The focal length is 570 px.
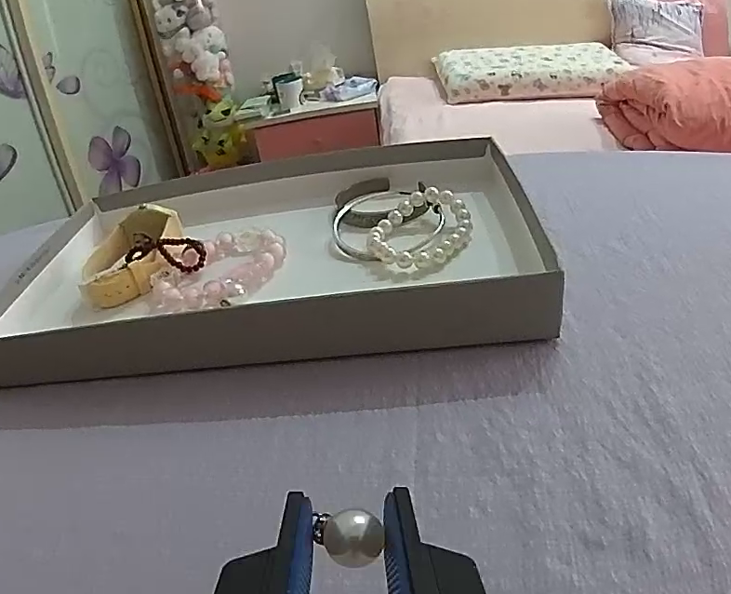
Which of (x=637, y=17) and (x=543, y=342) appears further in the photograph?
(x=637, y=17)

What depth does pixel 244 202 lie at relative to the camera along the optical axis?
0.430 meters

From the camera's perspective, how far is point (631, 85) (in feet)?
4.018

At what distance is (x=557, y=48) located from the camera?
189.4 centimetres

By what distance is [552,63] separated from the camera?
1.739 metres

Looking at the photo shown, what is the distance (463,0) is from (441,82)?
13.69 inches

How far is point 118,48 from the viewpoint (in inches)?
73.00

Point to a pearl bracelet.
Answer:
(420, 236)

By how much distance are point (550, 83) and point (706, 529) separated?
1.774 m

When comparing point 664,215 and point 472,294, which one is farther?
point 664,215

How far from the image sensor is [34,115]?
137.6 centimetres

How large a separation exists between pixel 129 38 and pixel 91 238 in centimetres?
191.5

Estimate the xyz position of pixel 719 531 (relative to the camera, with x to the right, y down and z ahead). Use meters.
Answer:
(0.119, 0.073, 0.153)

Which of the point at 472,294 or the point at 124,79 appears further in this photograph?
the point at 124,79

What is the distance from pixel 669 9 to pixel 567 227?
2096 mm

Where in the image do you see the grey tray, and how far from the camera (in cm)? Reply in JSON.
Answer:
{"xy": [258, 329], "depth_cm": 25.1}

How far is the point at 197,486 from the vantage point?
0.675ft

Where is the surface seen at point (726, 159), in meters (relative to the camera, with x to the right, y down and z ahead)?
(0.319, -0.131, 0.428)

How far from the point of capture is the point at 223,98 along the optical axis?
208.6cm

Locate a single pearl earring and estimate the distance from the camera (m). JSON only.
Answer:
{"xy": [355, 538], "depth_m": 0.111}

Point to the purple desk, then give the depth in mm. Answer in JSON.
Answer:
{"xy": [723, 506], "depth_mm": 160}
